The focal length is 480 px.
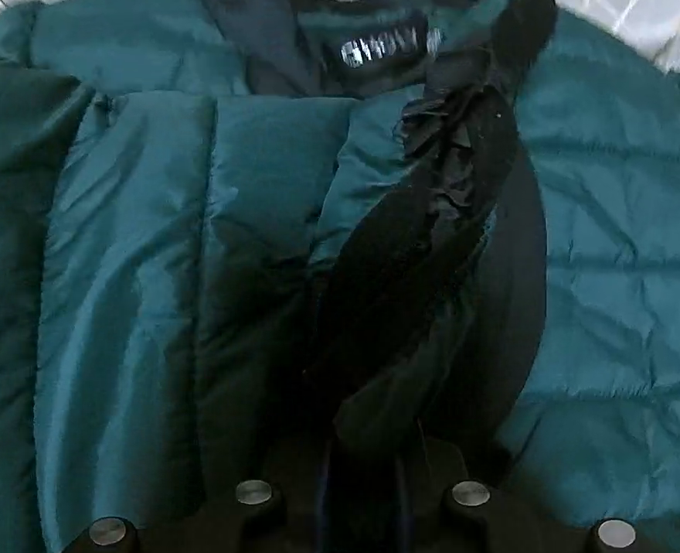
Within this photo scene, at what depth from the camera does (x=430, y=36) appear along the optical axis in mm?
187

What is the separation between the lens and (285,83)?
0.556 feet

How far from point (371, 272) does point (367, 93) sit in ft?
0.320

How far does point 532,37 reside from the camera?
18.4 cm

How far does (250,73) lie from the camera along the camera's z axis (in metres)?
0.171

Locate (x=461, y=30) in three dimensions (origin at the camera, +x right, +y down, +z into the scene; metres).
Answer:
(0.053, -0.109, 0.186)

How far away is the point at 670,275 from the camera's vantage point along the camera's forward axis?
0.163 metres

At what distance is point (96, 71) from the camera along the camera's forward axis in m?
0.167

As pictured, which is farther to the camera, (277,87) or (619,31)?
(619,31)

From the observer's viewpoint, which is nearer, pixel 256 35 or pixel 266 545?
pixel 266 545

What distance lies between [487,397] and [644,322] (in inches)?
3.08

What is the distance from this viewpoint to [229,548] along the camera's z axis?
0.063m

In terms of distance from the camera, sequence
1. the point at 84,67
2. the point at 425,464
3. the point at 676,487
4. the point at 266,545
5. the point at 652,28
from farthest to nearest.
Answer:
the point at 652,28 > the point at 84,67 > the point at 676,487 > the point at 425,464 > the point at 266,545

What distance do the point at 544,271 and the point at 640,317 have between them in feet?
0.155

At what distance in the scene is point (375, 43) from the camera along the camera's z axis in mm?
180

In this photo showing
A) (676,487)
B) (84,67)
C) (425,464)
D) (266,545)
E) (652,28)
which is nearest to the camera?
(266,545)

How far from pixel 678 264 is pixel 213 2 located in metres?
0.226

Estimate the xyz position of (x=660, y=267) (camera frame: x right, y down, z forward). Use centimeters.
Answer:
(13.2, -0.4, 16.5)

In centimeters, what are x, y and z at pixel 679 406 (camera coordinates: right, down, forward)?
(13.2, 5.1, 14.7)

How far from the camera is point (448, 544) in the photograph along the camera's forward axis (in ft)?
0.219

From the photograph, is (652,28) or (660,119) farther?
(652,28)

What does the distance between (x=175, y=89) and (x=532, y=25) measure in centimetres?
15.9

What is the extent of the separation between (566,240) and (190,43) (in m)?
0.169
